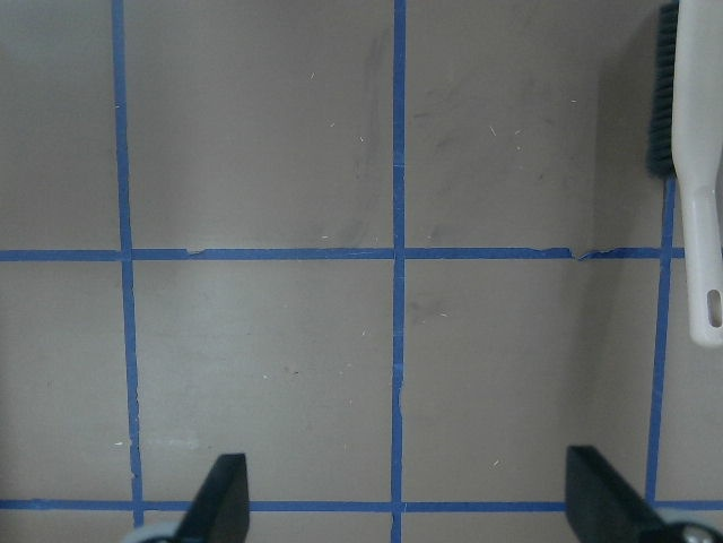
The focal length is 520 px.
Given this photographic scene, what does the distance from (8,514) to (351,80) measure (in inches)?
20.44

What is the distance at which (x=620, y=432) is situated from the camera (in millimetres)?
485

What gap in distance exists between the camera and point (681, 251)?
465 mm

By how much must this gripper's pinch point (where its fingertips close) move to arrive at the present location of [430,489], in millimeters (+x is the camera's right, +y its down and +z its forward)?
(52, 145, 333)

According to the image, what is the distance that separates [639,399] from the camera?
481 mm

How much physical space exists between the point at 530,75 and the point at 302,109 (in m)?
0.198

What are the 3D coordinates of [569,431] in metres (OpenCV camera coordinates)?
(0.192, 0.146, 0.485)

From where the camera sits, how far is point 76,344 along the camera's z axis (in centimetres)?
48.0

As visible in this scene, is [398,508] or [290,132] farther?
[398,508]

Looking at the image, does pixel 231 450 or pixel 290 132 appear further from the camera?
pixel 231 450

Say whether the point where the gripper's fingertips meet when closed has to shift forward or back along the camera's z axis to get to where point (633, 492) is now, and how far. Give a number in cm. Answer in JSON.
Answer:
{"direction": "back", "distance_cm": 4.1}

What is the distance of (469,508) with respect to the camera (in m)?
0.495

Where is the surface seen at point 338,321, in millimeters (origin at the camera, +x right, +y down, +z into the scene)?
(-22, 44, 475)

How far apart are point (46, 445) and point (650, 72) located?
63.8 centimetres

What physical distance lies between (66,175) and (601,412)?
20.76 inches

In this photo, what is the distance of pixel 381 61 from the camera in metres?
0.448

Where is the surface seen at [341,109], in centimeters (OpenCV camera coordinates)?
(-1.8, -14.2, 45.3)

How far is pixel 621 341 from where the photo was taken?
1.558 ft

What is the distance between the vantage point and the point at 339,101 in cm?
45.2

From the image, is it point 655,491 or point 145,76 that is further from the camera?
point 655,491

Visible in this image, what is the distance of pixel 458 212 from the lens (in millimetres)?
462

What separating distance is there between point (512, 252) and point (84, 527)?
0.480m

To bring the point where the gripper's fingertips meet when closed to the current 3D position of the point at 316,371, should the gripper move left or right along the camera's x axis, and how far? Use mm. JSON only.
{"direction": "left", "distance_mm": 55}

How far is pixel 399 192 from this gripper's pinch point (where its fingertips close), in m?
0.328

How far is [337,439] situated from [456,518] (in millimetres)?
137
